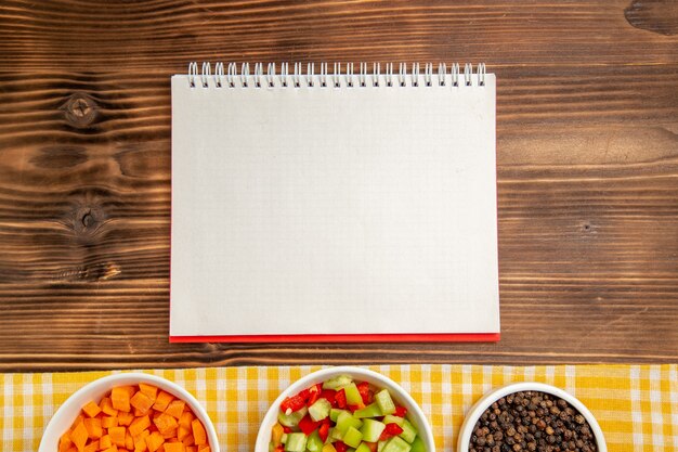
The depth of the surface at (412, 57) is 59 centimeters.
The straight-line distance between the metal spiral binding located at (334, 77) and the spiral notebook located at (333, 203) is 8 centimeters.
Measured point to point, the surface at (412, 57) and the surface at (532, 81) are 8 centimeters apart.
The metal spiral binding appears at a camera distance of 58 centimeters.
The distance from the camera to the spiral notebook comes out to 58 centimeters.
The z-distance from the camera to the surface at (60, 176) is 58 centimeters.
